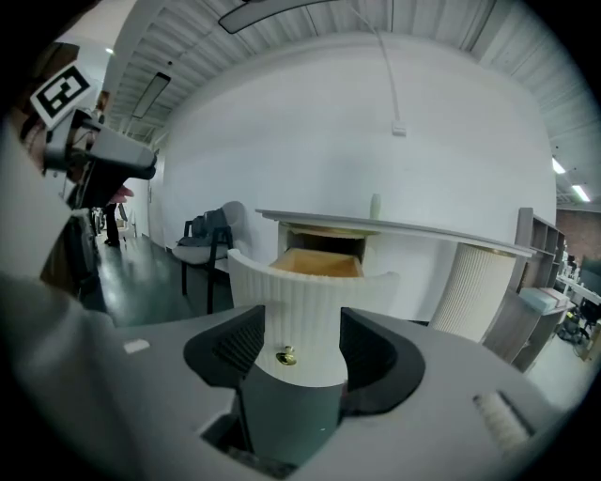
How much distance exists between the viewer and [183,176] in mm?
1354

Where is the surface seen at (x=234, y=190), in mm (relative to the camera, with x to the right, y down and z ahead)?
(-561, -400, 1074)

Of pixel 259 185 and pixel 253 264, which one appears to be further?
pixel 259 185

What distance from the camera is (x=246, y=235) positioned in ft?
3.59

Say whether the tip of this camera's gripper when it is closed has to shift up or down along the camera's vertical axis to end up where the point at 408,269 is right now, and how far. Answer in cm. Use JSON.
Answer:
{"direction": "down", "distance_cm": 13.0}

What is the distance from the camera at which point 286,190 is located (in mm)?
912

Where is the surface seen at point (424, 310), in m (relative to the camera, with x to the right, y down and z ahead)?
(0.807, 0.473, 0.698)

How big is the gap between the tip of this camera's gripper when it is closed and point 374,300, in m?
0.09

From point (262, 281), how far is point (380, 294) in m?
0.13

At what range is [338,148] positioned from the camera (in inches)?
29.69

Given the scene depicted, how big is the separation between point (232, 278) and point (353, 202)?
0.76 meters

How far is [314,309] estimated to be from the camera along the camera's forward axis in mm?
133

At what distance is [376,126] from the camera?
650 millimetres

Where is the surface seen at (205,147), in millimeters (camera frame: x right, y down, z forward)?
(-1010, -954, 1155)

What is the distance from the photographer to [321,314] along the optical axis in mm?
134

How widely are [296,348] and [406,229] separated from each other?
30.1 centimetres

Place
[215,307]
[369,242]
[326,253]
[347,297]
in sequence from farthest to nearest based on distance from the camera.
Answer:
[215,307] → [326,253] → [369,242] → [347,297]

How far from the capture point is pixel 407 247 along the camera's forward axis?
2.329 feet

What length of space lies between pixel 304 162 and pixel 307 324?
906 mm

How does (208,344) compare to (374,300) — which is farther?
(374,300)

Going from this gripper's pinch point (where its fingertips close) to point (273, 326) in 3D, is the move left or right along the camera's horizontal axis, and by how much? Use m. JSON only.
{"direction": "left", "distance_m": 0.026}

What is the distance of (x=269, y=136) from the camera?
0.89 metres

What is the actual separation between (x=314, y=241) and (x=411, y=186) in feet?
2.20

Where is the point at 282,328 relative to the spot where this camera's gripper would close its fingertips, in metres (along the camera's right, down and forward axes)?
(-0.016, 0.051, 0.041)

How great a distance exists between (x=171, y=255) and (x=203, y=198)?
1.10 metres

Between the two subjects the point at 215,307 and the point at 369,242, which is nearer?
the point at 369,242

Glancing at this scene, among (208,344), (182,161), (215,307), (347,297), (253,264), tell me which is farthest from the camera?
(182,161)
